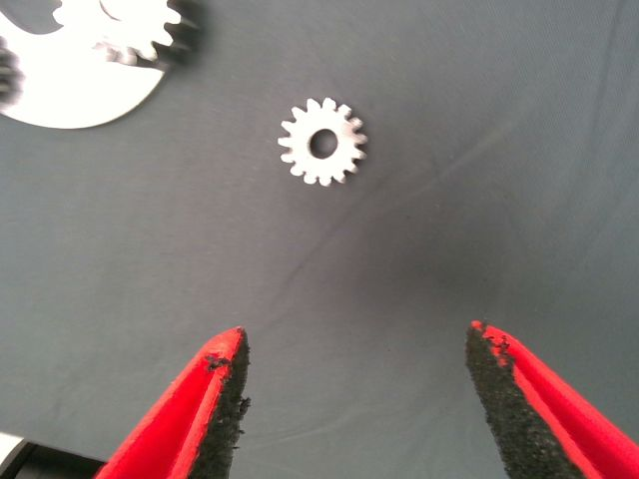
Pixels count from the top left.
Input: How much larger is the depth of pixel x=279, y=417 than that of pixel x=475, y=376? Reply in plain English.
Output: Seen from the camera, pixel x=279, y=417 lies further off than pixel x=475, y=376 by about 0.190 metres.
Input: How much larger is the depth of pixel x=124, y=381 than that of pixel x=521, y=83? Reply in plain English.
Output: Seen from the camera, pixel x=124, y=381 lies further off than pixel x=521, y=83 by about 0.072 metres.
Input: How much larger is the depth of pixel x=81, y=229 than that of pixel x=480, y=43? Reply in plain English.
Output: Seen from the camera, pixel x=81, y=229 lies further off than pixel x=480, y=43 by about 0.037 metres.
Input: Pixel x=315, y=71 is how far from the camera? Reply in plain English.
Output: Measured from the camera, pixel x=315, y=71 is 0.199 metres away.
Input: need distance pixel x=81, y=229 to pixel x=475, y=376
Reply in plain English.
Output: Pixel x=81, y=229 and pixel x=475, y=376 sit about 0.234 metres from each other.
